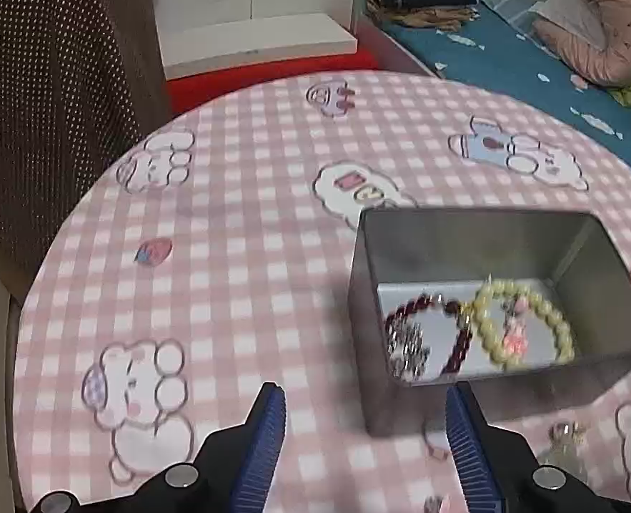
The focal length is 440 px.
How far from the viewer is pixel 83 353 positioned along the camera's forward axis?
23.1cm

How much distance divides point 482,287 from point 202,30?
4.668 ft

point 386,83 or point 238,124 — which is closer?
point 238,124

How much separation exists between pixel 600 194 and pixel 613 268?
0.181 meters

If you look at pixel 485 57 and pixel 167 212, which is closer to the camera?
pixel 167 212

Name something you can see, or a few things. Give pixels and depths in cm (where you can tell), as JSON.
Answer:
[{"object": "pale green pendant", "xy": [564, 448], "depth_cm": 19.5}, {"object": "pale yellow bead bracelet", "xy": [564, 326]}, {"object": "round pink checked table", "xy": [239, 262], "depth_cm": 27.8}, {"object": "silver chain", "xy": [410, 348]}, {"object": "teal cover", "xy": [617, 126], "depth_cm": 102.1}, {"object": "grey metal tin", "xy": [610, 276], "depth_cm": 21.0}]

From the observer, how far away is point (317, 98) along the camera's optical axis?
0.412m

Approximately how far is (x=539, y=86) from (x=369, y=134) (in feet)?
3.394

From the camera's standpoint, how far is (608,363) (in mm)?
168

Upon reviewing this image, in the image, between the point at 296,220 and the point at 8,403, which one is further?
the point at 8,403

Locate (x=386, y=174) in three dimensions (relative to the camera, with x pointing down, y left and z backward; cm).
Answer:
(-6.4, -5.4, -33.9)

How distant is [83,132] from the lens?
0.701 m

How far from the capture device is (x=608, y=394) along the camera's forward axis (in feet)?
0.717

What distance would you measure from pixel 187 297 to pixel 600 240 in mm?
247

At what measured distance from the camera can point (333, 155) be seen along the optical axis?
35.3 cm

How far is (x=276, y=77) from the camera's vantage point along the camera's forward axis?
4.129ft

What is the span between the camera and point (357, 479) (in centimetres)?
19.3

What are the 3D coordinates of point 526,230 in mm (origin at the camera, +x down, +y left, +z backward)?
(-16, -120, -232)
